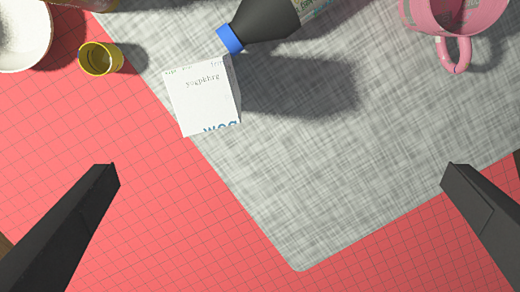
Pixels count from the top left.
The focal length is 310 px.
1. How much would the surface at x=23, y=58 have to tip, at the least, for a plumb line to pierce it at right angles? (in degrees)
48 degrees.
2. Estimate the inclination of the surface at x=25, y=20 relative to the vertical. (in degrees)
90 degrees.
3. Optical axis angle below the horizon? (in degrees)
71 degrees.
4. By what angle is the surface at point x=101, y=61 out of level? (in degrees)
0 degrees.
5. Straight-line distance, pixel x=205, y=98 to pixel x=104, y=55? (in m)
0.16 m.
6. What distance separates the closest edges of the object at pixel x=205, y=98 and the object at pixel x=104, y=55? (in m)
0.07 m.
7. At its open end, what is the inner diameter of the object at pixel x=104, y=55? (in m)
0.03 m.
